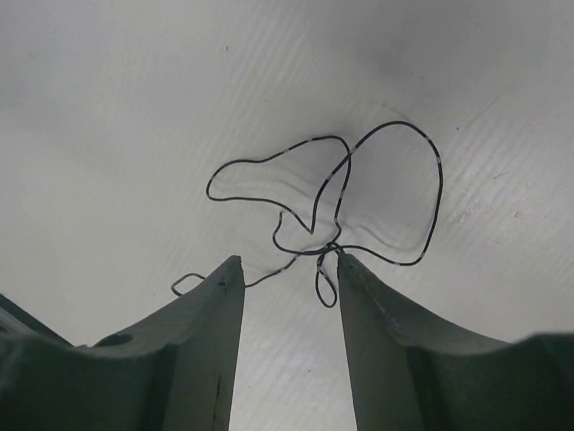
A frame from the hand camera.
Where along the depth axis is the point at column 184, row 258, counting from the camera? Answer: 9.4 inches
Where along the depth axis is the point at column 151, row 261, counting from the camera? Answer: 9.6 inches
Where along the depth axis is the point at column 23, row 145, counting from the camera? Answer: 9.7 inches
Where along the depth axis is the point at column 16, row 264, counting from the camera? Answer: 11.0 inches
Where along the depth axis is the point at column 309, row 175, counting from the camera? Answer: 8.0 inches
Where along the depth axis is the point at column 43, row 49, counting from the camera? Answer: 8.8 inches
